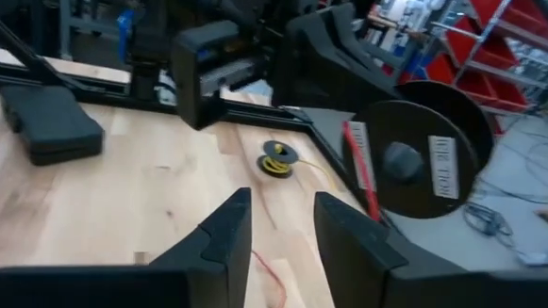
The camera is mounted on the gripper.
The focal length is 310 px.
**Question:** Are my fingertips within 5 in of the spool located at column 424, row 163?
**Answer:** yes

